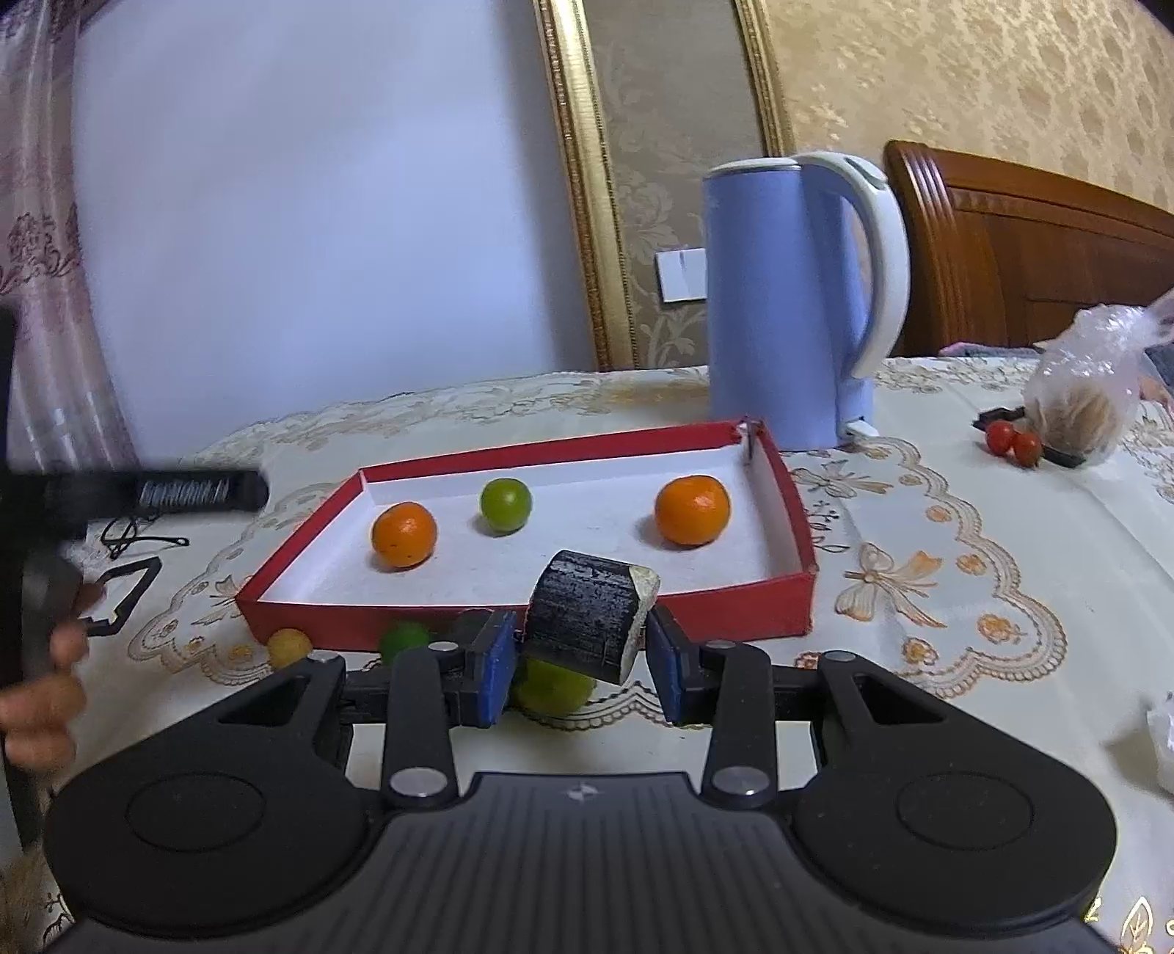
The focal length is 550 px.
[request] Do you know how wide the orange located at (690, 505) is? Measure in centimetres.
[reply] 4.3
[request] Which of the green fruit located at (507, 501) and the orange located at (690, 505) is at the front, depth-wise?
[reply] orange
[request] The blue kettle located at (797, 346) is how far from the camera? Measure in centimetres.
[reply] 38.0
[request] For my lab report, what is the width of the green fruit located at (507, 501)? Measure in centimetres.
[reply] 3.3
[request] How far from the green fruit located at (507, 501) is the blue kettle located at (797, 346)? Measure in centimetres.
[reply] 24.0
